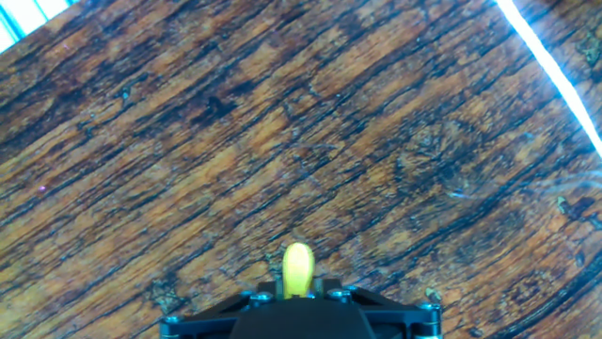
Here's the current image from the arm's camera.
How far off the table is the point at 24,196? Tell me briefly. The point at 24,196 is 0.0 cm above the table.
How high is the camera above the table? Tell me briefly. The camera is 27.2 cm above the table.
